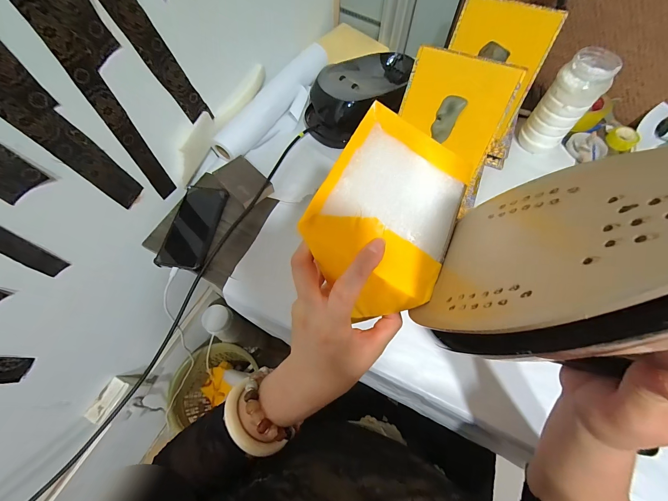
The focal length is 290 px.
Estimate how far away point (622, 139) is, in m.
0.596
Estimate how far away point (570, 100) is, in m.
0.498
